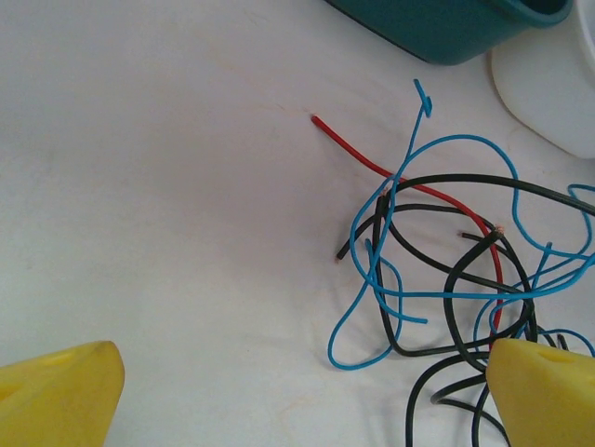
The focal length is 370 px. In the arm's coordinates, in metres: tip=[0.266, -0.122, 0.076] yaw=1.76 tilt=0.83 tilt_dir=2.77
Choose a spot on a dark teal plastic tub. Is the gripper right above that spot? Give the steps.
Dark teal plastic tub: pixel (442, 32)
Where the gripper would land: (227, 341)
Gap right in the picture ≈ 0.106 m
Gap up in the picture ≈ 0.158 m
Picture right, in the arm's axes = (cos(yaw), sin(yaw)) = (cos(1.76), sin(1.76)) = (-0.188, 0.982)
Picture up, in the arm's axes = (-sin(yaw), cos(yaw)) = (-0.982, -0.188)
Move = gap right × picture right + gap up × picture up = 0.106 × (-0.188, 0.982) + 0.158 × (-0.982, -0.188) = (-0.175, 0.074) m
Target = tip + move = (0.266, -0.122) + (-0.175, 0.074) = (0.091, -0.048) m
Length of the move = √((-0.175)² + 0.074²) = 0.190 m
Lined up (within 0.02 m)? 0.190 ≥ 0.02, so no
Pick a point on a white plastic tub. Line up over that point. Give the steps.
White plastic tub: pixel (542, 69)
Where the gripper would land: (227, 341)
Gap right in the picture ≈ 0.187 m
Gap up in the picture ≈ 0.157 m
Picture right, in the arm's axes = (cos(yaw), sin(yaw)) = (cos(1.76), sin(1.76)) = (-0.188, 0.982)
Picture up, in the arm's axes = (-sin(yaw), cos(yaw)) = (-0.982, -0.188)
Move = gap right × picture right + gap up × picture up = 0.187 × (-0.188, 0.982) + 0.157 × (-0.982, -0.188) = (-0.189, 0.154) m
Target = tip + move = (0.266, -0.122) + (-0.189, 0.154) = (0.077, 0.032) m
Length of the move = √((-0.189)² + 0.154²) = 0.244 m
Lined up already (within 0.02 m)? 0.244 ≥ 0.02, so no
